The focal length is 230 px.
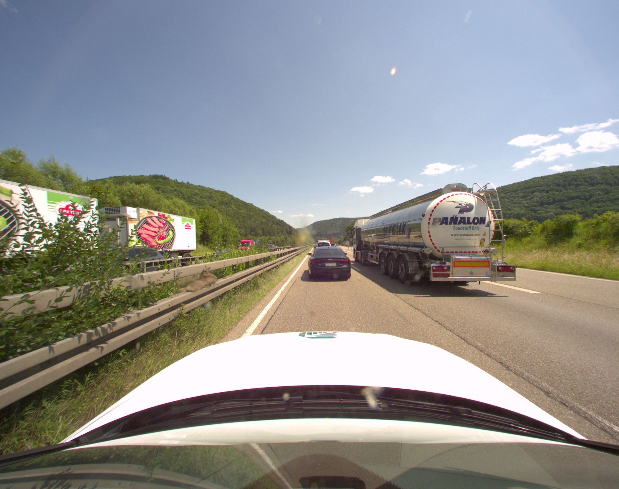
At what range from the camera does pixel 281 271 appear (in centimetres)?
1173

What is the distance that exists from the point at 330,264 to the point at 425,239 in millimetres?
3627

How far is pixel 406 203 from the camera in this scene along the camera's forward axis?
10.3 m

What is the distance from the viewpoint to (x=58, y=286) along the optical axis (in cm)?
224

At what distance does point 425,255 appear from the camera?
798 centimetres

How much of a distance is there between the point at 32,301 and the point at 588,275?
17500mm

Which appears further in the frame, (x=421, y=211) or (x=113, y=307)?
(x=421, y=211)

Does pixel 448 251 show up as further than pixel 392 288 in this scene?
No

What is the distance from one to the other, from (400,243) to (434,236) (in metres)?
3.25

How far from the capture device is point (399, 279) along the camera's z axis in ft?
31.6

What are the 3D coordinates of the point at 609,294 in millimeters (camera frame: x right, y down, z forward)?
(8560, 1421, 6474)

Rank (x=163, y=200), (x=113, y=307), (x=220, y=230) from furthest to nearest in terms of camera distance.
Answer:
(x=220, y=230) → (x=163, y=200) → (x=113, y=307)

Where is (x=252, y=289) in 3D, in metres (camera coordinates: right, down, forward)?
(-1.67, 1.30, 6.95)

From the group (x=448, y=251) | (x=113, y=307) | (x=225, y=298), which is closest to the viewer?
(x=113, y=307)

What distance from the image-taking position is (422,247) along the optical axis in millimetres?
8310

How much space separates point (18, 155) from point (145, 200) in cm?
3840

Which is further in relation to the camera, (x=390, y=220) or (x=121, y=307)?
(x=390, y=220)

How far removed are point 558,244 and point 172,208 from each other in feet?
185

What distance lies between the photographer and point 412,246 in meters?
8.55

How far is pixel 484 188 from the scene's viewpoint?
744 centimetres

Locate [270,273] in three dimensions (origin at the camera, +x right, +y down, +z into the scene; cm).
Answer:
(-161, 120, 974)

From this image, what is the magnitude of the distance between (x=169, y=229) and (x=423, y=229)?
55.4ft

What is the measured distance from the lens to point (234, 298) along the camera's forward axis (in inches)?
215
